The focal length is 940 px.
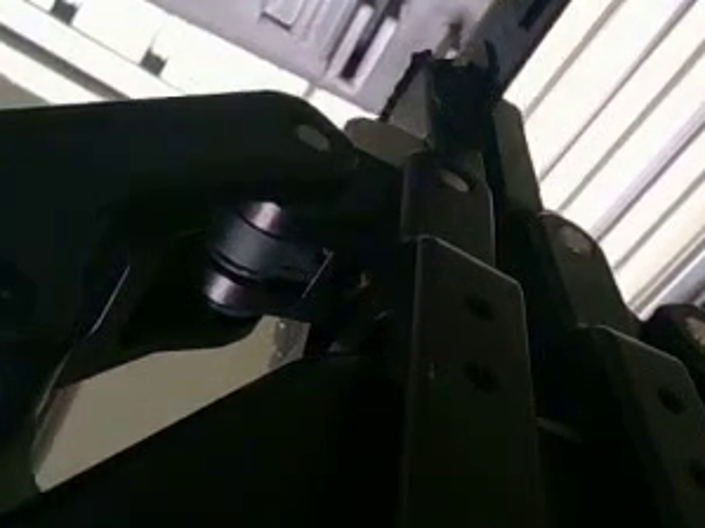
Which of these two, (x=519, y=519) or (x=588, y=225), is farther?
(x=588, y=225)

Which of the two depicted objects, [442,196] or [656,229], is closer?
[442,196]

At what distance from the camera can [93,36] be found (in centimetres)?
37.5

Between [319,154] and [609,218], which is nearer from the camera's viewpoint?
[319,154]

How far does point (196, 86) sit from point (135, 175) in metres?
0.302

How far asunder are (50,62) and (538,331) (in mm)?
323

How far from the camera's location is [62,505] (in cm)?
6.6

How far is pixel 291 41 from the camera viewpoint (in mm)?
357

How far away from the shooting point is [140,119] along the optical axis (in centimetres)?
9.9

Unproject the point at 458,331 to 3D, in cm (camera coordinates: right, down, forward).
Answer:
(1.0, 0.6, 8.8)

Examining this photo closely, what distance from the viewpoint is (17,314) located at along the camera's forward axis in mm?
73

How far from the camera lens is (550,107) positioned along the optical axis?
371mm

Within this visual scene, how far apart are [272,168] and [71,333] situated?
33 mm

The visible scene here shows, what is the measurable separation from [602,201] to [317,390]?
0.330 meters

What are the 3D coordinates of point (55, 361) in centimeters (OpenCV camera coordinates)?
(-2.2, 0.7, 7.3)

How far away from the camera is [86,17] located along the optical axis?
1.214 feet

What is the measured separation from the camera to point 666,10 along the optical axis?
13.49 inches

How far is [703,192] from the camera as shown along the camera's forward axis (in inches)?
15.19

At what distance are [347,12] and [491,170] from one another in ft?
0.739

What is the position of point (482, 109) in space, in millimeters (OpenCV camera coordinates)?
(21, -25, 148)

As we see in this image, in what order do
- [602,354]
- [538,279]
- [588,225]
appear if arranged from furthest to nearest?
[588,225] → [538,279] → [602,354]

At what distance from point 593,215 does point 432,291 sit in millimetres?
322

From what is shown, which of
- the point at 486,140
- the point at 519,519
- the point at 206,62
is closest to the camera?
the point at 519,519
